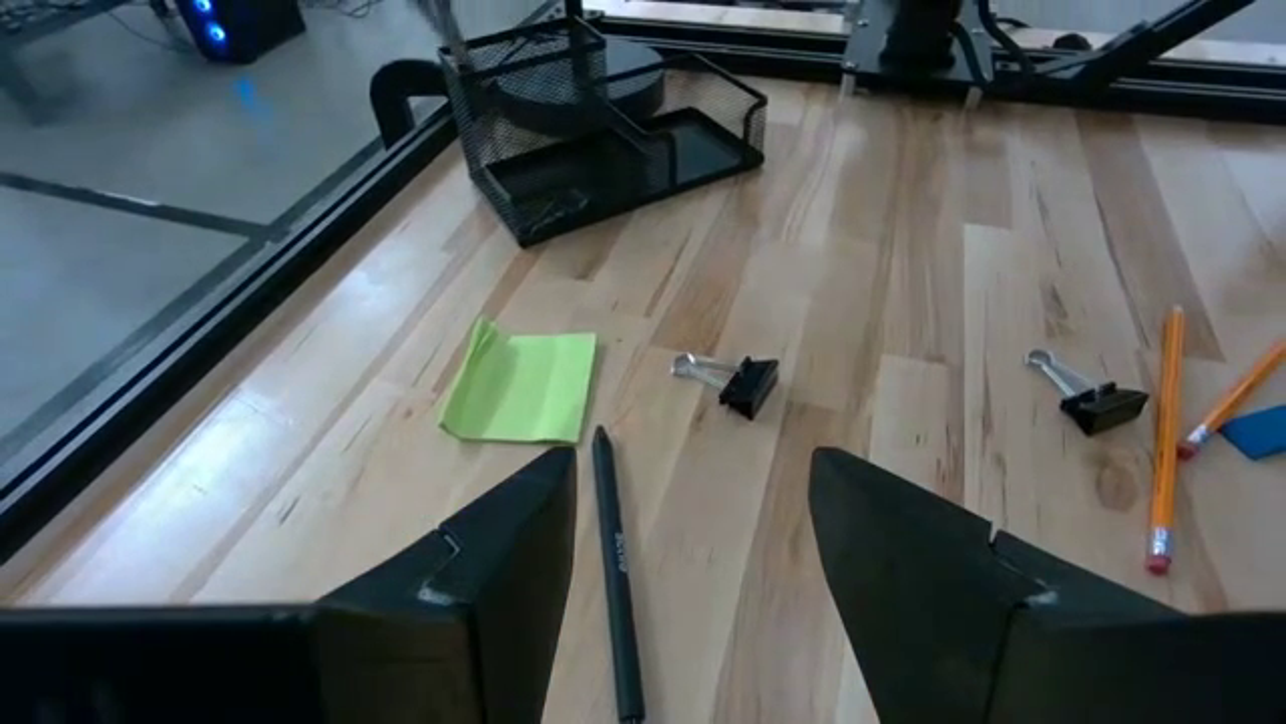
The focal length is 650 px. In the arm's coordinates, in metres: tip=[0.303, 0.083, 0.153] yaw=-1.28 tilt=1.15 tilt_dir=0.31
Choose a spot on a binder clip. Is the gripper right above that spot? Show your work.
Binder clip: at (748, 381)
Spot straight below the gripper: below the image
Offset right in the image ≈ 0.035 m
Offset up in the image ≈ 0.176 m
Image right, in the arm's axes = (cos(yaw), sin(yaw)) = (cos(-1.28), sin(-1.28)) = (0.287, -0.958)
Image up, in the arm's axes = (-sin(yaw), cos(yaw)) = (0.958, 0.287)
Move = offset right × image right + offset up × image up = 0.035 × (0.287, -0.958) + 0.176 × (0.958, 0.287) = (0.179, 0.017) m
Goal = tip + move = (0.303, 0.083) + (0.179, 0.017) = (0.482, 0.100) m
Distance to move = √(0.179² + 0.017²) = 0.180 m
Lined up (within 0.02 m)? 0.180 ≥ 0.02, so no
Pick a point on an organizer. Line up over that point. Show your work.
Organizer: at (587, 141)
Spot straight below the gripper: below the image
Offset right in the image ≈ -0.062 m
Offset up in the image ≈ 0.406 m
Image right, in the arm's axes = (cos(yaw), sin(yaw)) = (cos(-1.28), sin(-1.28)) = (0.287, -0.958)
Image up, in the arm's axes = (-sin(yaw), cos(yaw)) = (0.958, 0.287)
Move = offset right × image right + offset up × image up = -0.062 × (0.287, -0.958) + 0.406 × (0.958, 0.287) = (0.371, 0.176) m
Goal = tip + move = (0.303, 0.083) + (0.371, 0.176) = (0.674, 0.259) m
Distance to move = √(0.371² + 0.176²) = 0.411 m
Lined up already (within 0.02 m)? 0.411 ≥ 0.02, so no
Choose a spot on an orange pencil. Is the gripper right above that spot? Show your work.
Orange pencil: at (1208, 425)
Spot straight below the gripper: below the image
Offset right in the image ≈ 0.256 m
Offset up in the image ≈ 0.141 m
Image right, in the arm's axes = (cos(yaw), sin(yaw)) = (cos(-1.28), sin(-1.28)) = (0.287, -0.958)
Image up, in the arm's axes = (-sin(yaw), cos(yaw)) = (0.958, 0.287)
Move = offset right × image right + offset up × image up = 0.256 × (0.287, -0.958) + 0.141 × (0.958, 0.287) = (0.209, -0.205) m
Goal = tip + move = (0.303, 0.083) + (0.209, -0.205) = (0.512, -0.122) m
Distance to move = √(0.209² + (-0.205)²) = 0.293 m
Lined up (within 0.02 m)? 0.293 ≥ 0.02, so no
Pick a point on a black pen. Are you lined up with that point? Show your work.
Black pen: at (605, 461)
Spot straight below the gripper: below the image
Offset right in the image ≈ -0.038 m
Offset up in the image ≈ 0.129 m
Image right, in the arm's axes = (cos(yaw), sin(yaw)) = (cos(-1.28), sin(-1.28)) = (0.287, -0.958)
Image up, in the arm's axes = (-sin(yaw), cos(yaw)) = (0.958, 0.287)
Move = offset right × image right + offset up × image up = -0.038 × (0.287, -0.958) + 0.129 × (0.958, 0.287) = (0.113, 0.073) m
Goal = tip + move = (0.303, 0.083) + (0.113, 0.073) = (0.416, 0.156) m
Distance to move = √(0.113² + 0.073²) = 0.135 m
Lined up (within 0.02 m)? 0.135 ≥ 0.02, so no
